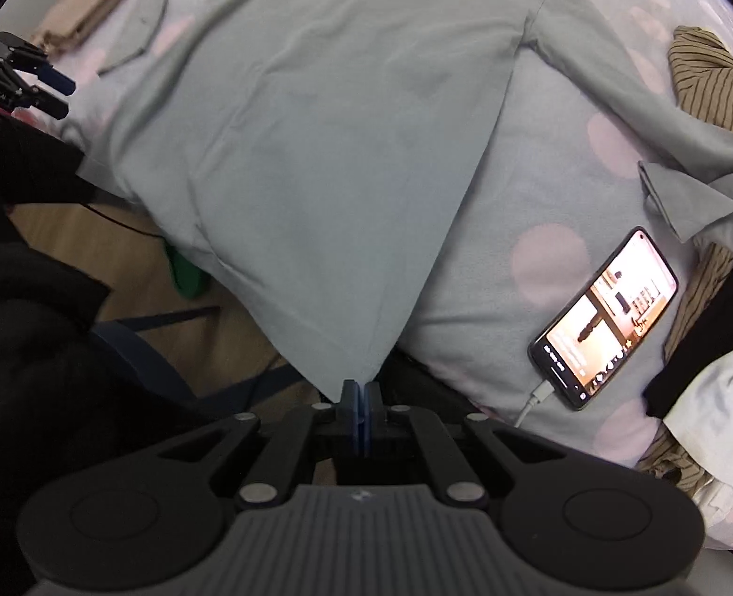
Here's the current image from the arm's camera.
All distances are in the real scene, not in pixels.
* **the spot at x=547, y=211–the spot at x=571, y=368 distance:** 125 mm
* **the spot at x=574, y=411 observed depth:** 244 mm
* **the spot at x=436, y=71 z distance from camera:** 263 mm
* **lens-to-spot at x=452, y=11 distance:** 266 mm
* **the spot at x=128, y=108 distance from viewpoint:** 290 mm
